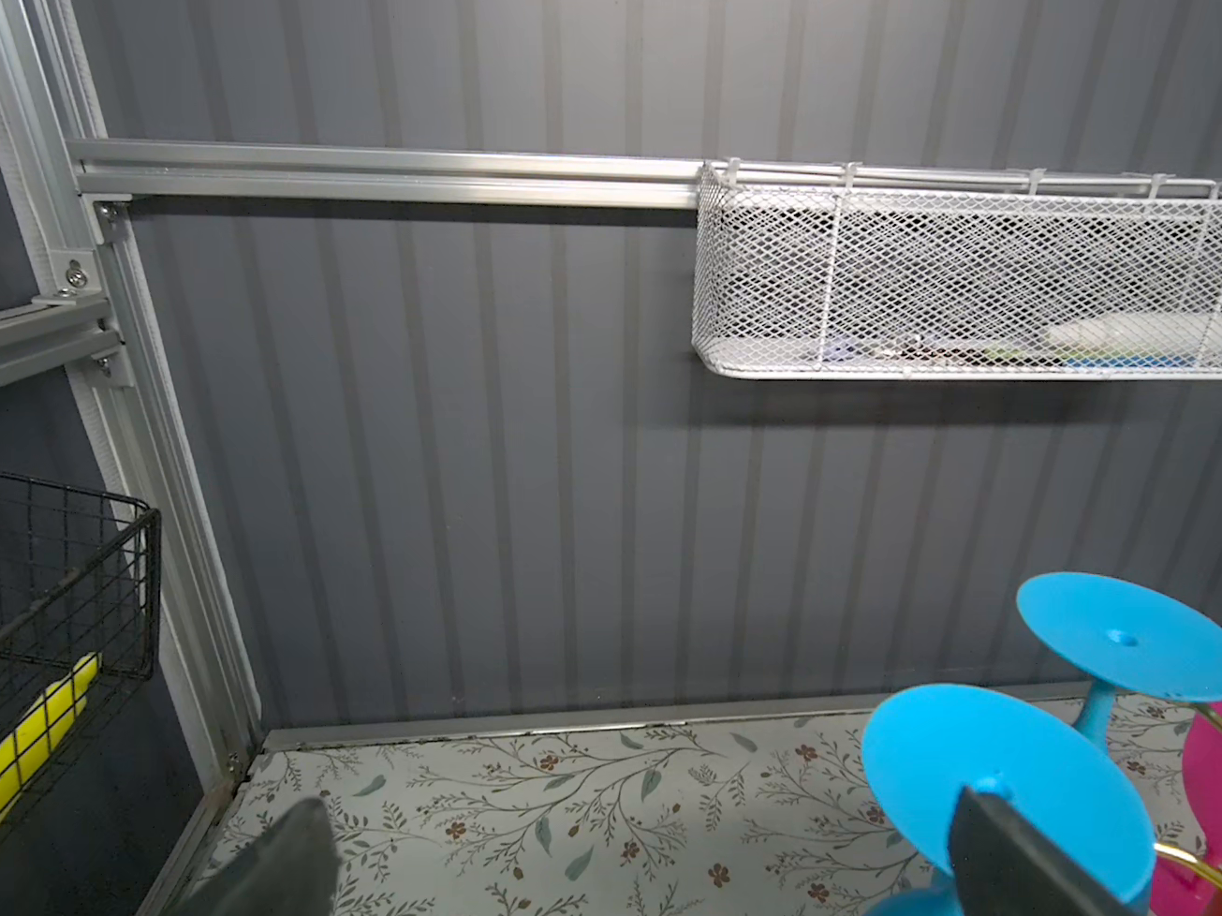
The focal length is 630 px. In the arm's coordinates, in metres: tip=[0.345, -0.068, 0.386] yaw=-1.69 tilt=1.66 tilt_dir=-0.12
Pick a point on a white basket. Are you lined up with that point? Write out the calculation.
White basket: at (859, 273)
Going straight down, the gripper lands: below the picture
Gap right in the picture ≈ 0.138 m
Gap up in the picture ≈ 0.329 m
Picture right, in the arm's axes = (cos(yaw), sin(yaw)) = (cos(-1.69), sin(-1.69)) = (-0.119, -0.993)
Picture up, in the arm's axes = (-sin(yaw), cos(yaw)) = (0.993, -0.119)
Move = gap right × picture right + gap up × picture up = 0.138 × (-0.119, -0.993) + 0.329 × (0.993, -0.119) = (0.310, -0.176) m
Target = tip + move = (0.345, -0.068) + (0.310, -0.176) = (0.655, -0.244) m
Length of the move = √(0.310² + (-0.176)²) = 0.356 m
Lined up (within 0.02 m)? 0.356 ≥ 0.02, so no
